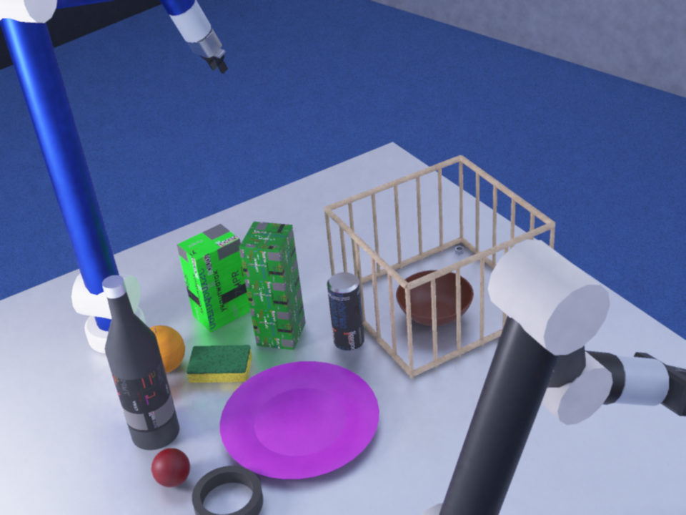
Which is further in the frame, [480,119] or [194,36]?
[480,119]

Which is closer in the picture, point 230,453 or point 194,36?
point 230,453

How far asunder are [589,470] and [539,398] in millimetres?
451

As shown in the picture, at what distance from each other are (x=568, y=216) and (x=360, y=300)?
200.9cm

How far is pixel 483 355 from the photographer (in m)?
1.599

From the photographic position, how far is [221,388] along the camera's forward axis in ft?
5.209

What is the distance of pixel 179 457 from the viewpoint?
4.611ft

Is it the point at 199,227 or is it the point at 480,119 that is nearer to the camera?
the point at 199,227

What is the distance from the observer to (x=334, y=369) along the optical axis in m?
1.582

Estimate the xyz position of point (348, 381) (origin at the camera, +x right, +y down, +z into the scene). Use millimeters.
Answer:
(9, 200, 1559)

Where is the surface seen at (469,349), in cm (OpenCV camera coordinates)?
(21.0, 15.2, 160.3)

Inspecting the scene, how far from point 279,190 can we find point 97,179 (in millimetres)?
2034

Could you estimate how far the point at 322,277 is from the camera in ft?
5.907

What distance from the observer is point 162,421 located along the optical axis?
1.466m

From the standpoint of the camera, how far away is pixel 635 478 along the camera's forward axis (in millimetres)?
1372

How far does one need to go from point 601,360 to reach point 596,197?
245.9cm

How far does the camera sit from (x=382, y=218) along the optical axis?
1.939m
